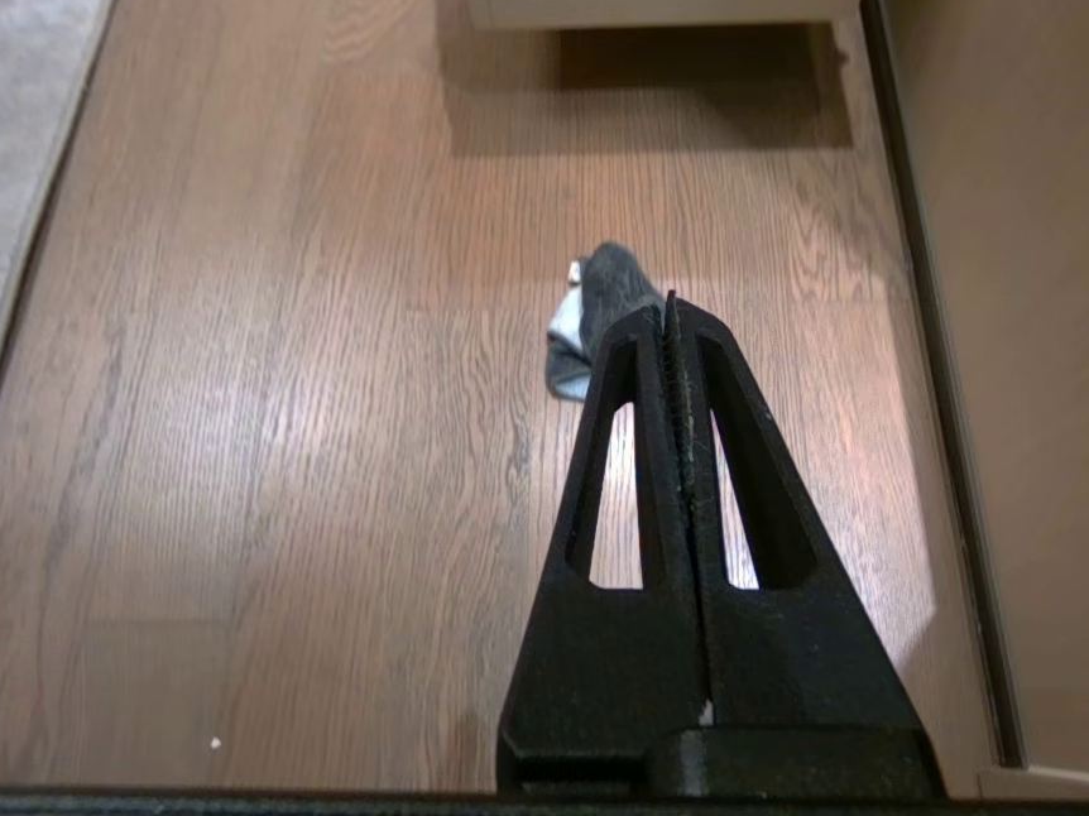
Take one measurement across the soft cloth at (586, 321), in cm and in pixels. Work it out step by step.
Actual span ≈ 13.3 cm
Opposite edges: (546, 368), (637, 262)
Span in pixels = √((637 − 546)² + (368 − 262)²) = 140 px
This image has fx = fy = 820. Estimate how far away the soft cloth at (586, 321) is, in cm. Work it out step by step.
Depth = focal length × actual span / span in pixels = 820 × 13.3 / 140 = 77.9 cm
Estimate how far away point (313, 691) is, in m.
0.67
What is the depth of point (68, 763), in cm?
65.3
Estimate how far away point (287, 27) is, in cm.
96.5
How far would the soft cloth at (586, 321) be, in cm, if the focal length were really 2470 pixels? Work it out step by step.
Depth = focal length × actual span / span in pixels = 2470 × 13.3 / 140 = 234.7 cm
